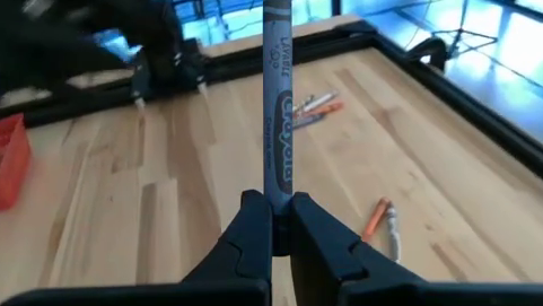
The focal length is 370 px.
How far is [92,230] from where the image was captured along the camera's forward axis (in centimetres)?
39.3

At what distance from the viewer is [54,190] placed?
45.7 centimetres

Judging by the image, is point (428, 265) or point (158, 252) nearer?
point (428, 265)

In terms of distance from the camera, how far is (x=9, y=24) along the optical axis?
0.179m

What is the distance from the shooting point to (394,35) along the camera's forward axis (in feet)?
8.839

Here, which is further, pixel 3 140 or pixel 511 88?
pixel 511 88

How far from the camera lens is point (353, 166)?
1.384 ft

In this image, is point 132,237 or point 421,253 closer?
point 421,253

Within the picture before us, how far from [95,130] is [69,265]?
260 millimetres

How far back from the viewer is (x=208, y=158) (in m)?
0.467

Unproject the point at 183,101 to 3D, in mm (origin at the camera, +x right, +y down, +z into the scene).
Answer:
(-145, -85, 593)

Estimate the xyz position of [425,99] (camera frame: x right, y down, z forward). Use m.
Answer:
(0.208, -0.072, 0.505)

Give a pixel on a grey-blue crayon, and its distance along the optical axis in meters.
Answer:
(277,90), 0.102 meters

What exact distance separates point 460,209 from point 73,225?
40.7cm

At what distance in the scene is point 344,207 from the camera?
0.377 m

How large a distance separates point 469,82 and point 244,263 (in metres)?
2.372

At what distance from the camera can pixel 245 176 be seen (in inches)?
16.99

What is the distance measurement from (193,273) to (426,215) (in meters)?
0.338
